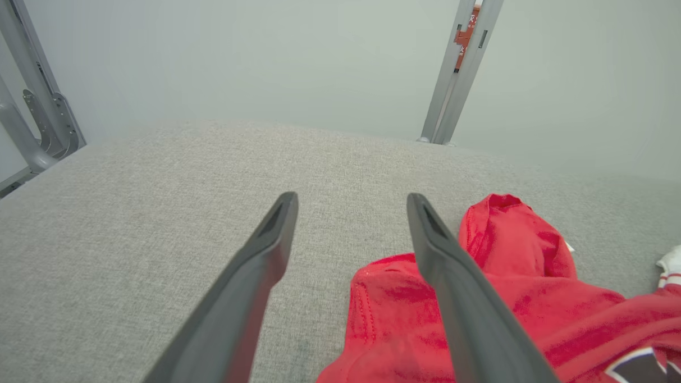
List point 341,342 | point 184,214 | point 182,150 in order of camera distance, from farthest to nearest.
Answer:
1. point 182,150
2. point 184,214
3. point 341,342

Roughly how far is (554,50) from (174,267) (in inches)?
29.47

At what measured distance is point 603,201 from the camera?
305 mm

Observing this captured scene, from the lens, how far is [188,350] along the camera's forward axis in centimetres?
5.6

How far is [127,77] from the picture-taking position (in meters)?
0.672

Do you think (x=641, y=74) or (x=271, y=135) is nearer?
(x=271, y=135)

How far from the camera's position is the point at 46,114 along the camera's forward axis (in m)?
0.705

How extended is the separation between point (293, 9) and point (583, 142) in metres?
0.757

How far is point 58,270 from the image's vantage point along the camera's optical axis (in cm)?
18.2

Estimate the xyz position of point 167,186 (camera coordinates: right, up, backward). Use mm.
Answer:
(-161, 5, -257)

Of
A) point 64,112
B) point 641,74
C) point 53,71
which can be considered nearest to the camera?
point 641,74

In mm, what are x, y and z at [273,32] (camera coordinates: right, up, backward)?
(-144, 346, -584)

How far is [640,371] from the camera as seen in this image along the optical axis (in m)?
0.111

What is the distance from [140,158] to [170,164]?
0.135ft

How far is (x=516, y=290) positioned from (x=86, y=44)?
3.112 feet

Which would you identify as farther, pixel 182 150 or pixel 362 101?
pixel 362 101

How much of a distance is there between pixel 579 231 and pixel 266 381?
0.299m

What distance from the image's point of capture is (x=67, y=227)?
0.212 metres

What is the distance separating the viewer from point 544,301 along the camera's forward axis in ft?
0.511

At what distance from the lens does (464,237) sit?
209mm

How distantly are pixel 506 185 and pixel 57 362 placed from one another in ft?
1.298

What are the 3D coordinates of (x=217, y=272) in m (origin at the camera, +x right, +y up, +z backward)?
(-0.084, -0.055, -0.190)
